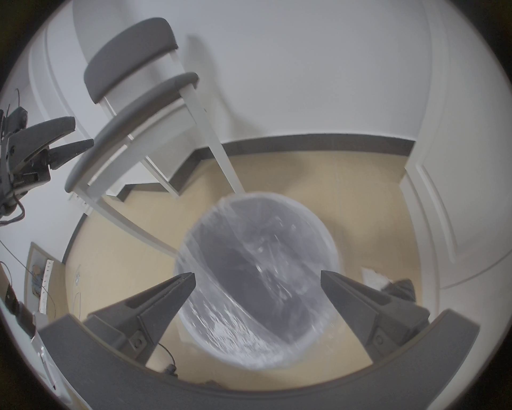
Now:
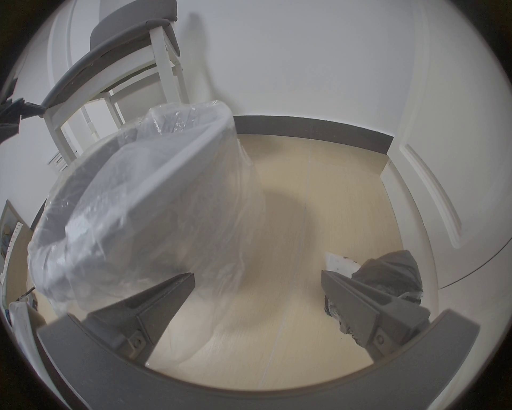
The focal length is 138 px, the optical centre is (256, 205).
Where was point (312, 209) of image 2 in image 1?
[348, 231]
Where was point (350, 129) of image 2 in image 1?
[369, 139]
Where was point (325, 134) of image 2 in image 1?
[346, 146]
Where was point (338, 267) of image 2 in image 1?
[370, 280]
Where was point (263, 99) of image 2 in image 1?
[284, 120]
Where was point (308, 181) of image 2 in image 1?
[340, 203]
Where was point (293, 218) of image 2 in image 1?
[334, 241]
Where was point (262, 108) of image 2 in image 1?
[283, 128]
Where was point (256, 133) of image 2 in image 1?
[280, 151]
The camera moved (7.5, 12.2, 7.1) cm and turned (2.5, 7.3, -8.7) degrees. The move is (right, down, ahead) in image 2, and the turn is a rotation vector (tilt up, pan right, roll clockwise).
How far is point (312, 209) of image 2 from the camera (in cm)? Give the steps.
In image 1: (348, 231)
Lens distortion: too large to triangulate
Estimated depth ≈ 32.0 cm
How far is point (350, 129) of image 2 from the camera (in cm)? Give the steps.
In image 1: (369, 139)
Lens distortion: too large to triangulate
Estimated depth ≈ 46.5 cm
